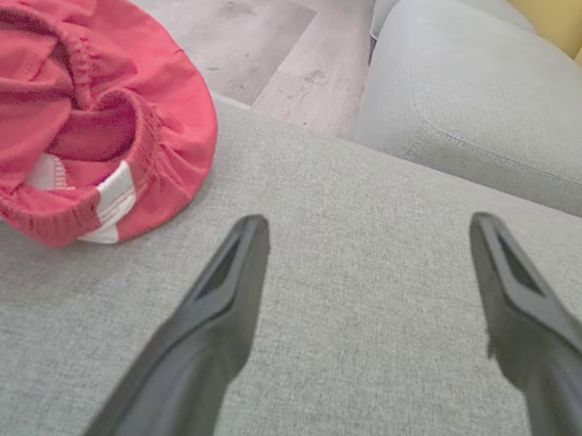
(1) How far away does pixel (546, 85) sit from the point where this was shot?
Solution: Looks like 833 millimetres.
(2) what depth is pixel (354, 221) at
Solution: Its depth is about 310 millimetres.
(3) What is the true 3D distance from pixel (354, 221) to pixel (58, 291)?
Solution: It comes to 162 millimetres.
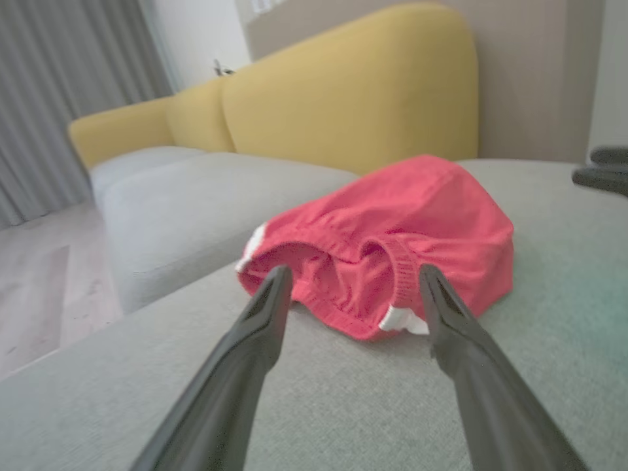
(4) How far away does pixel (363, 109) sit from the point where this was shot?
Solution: Looks like 768 millimetres.
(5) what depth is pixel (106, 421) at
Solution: Its depth is about 218 millimetres.
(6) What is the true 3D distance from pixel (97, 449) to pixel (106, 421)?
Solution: It comes to 20 millimetres.
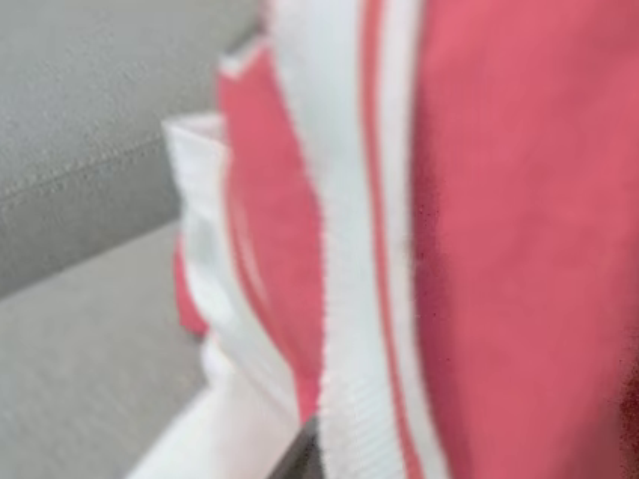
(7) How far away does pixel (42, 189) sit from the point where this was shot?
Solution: Looks like 452 millimetres.
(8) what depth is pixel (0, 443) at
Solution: Its depth is about 189 millimetres.
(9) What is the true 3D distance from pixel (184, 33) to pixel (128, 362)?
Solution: It comes to 450 millimetres.
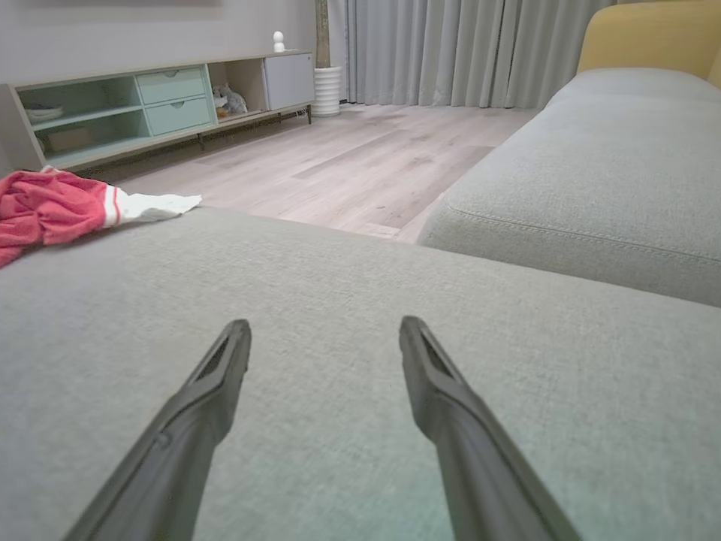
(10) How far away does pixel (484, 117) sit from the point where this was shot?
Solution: Looks like 2946 millimetres.
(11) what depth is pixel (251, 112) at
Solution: Its depth is about 2577 millimetres.
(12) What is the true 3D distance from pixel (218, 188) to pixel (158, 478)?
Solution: It comes to 1817 millimetres.
